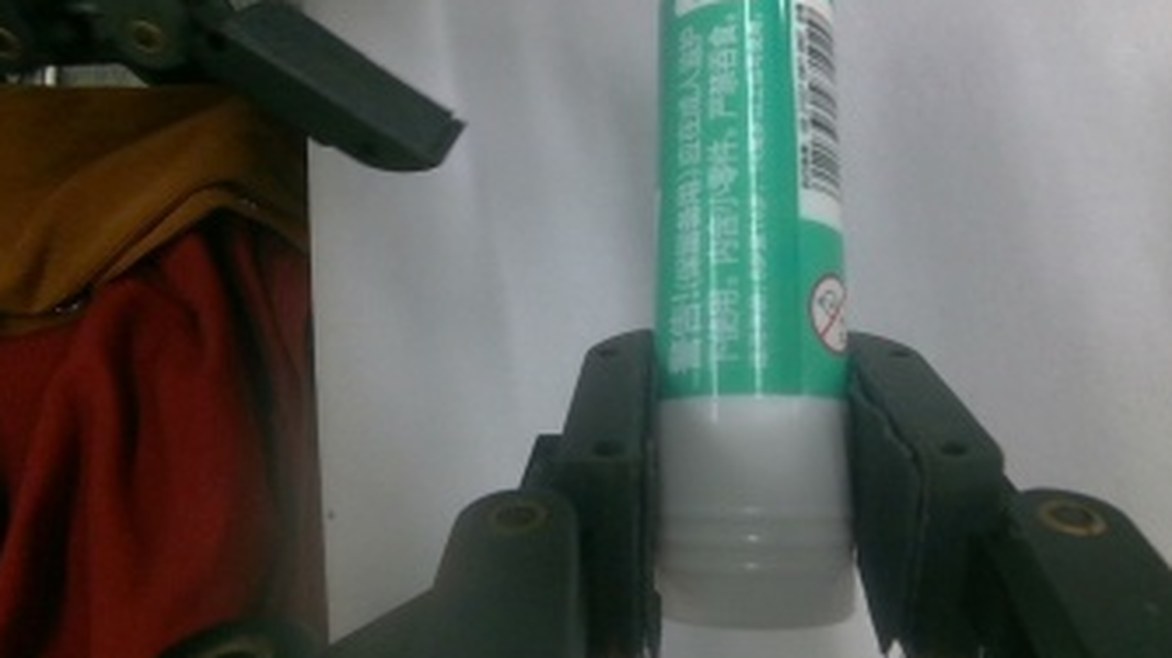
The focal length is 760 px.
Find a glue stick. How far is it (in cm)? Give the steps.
Location: (746, 320)
Edge pixels: (658, 279), (840, 276)
Span in pixels = sqrt((840 - 658)^2 + (279 - 276)^2) = 182 px
Real span ≈ 1.9 cm
Depth = focal length * real span / span in pixels = 760 * 1.9 / 182 = 7.9 cm
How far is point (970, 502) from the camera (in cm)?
6.8
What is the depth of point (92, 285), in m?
0.295
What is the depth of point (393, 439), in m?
0.189
